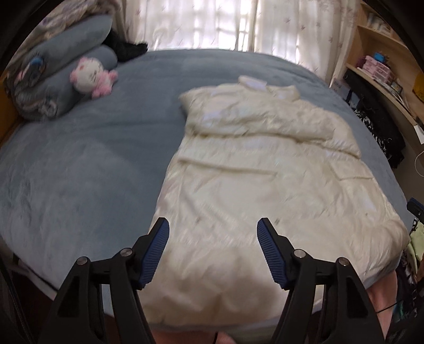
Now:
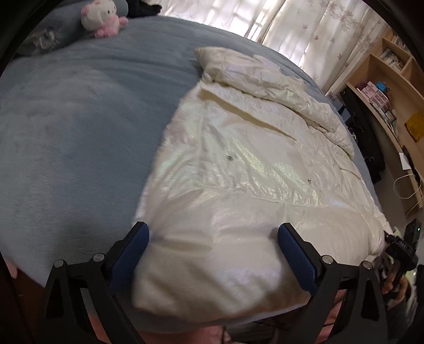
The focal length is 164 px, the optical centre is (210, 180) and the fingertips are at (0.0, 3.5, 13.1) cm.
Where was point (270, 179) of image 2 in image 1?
[233, 230]
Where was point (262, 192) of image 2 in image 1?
[221, 242]
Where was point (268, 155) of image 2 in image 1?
[237, 206]
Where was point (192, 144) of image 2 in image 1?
[172, 213]
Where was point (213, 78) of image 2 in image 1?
[194, 131]
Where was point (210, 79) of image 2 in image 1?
[190, 134]
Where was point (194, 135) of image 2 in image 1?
[174, 205]
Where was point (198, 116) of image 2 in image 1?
[178, 184]
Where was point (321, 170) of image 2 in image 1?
[302, 199]
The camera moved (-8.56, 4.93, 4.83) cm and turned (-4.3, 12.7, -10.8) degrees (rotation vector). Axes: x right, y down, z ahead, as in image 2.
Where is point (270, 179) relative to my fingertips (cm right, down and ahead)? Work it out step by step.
Same point in image 1: (233, 230)
Lens distortion: small
Corrected for the turn = (233, 230) rotated by (4.3, -12.7, 10.8) degrees = (188, 217)
Disparity in x = 188 − 270 = -82 px
Pixels from centre = 188 − 210 = -22 px
Depth = (focal length × move right − pixels from centre × move ahead) ÷ disparity = (164 × (-8.56) − (-22) × 4.83) ÷ (-82) = (-1403.84 − (-106.26)) ÷ (-82) = -1297.58 ÷ (-82) = 15.8 cm
Right of the camera ≈ 6.0 cm
Down from the camera ≈ -0.1 cm
From the fingertips = (right, down, depth) − fingertips = (6.0, -0.1, 15.8) − (0.0, 3.5, 13.1) = (6.0, -3.6, 2.7) cm
Between the fingers? no
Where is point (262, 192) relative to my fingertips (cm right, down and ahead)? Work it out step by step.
Same point in image 1: (221, 242)
Lens distortion: small
Corrected for the turn = (221, 242) rotated by (4.3, -12.7, 10.8) degrees = (174, 227)
Disparity in x = 174 − 262 = -88 px
Pixels from centre = 174 − 210 = -36 px
Depth = (focal length × move right − pixels from centre × move ahead) ÷ disparity = (164 × (-8.56) − (-36) × 4.83) ÷ (-88) = (-1403.84 − (-173.88)) ÷ (-88) = -1229.96 ÷ (-88) = 14.0 cm
Right of the camera ≈ 4.6 cm
Down from the camera ≈ 1.1 cm
From the fingertips = (right, down, depth) − fingertips = (4.6, 1.1, 14.0) − (0.0, 3.5, 13.1) = (4.6, -2.4, 0.9) cm
Between the fingers? no
